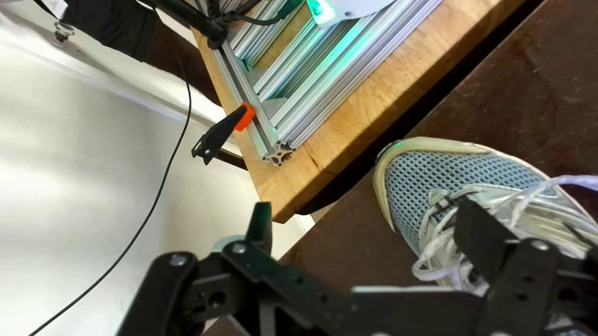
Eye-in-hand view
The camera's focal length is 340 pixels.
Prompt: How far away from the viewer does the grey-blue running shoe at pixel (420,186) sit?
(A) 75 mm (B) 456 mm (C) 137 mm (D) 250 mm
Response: (D)

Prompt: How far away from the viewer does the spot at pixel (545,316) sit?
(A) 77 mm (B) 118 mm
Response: (A)

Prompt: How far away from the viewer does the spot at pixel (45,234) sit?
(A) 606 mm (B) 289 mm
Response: (A)

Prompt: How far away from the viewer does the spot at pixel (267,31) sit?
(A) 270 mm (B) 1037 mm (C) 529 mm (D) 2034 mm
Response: (C)

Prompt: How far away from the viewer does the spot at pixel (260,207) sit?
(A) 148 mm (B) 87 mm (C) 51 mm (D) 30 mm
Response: (A)

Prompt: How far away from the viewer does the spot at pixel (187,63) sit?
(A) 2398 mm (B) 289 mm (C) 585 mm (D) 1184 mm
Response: (D)

